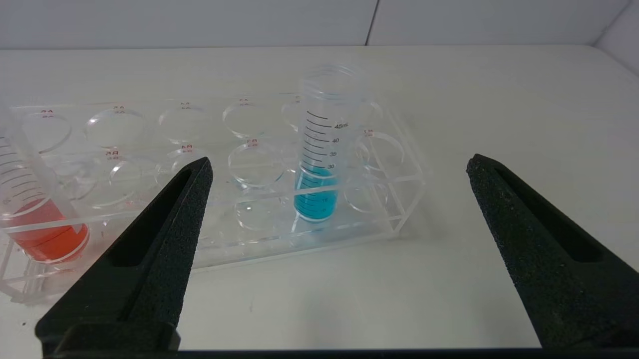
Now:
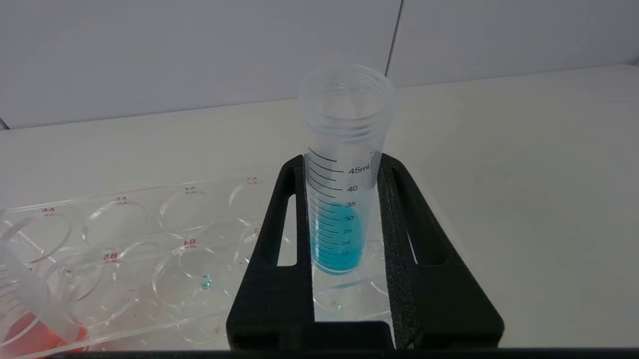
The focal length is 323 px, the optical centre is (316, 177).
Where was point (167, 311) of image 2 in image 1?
hidden
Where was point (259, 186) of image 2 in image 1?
[251, 107]
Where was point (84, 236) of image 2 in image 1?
[85, 136]
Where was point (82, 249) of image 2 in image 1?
[84, 146]
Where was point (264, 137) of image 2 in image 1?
[256, 65]
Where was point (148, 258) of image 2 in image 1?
[147, 158]
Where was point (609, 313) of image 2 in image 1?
hidden
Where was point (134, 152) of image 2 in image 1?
[129, 68]
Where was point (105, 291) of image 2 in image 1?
[109, 181]
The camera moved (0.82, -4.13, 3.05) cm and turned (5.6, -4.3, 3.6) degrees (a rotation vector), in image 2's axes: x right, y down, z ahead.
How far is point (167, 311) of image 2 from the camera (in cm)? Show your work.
In image 1: hidden, so can't triangulate
Estimated depth ≈ 20.6 cm
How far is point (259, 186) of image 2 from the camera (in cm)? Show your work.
In image 1: (251, 107)
Lens distortion: small
Without the rotation = (251, 107) rotated by (-5.6, 4.3, -3.6) degrees = (274, 143)
Shift in y = 143 - 186 = -43 px
Pixels from centre = 143 - 177 = -34 px
Depth = (focal length · move down - pixels from centre · move ahead) / shift = (323 · (-4.13) - (-34) · 3.05) / (-43) = (-1333.99 - (-103.7)) / (-43) = -1230.29 / (-43) = 28.6 cm
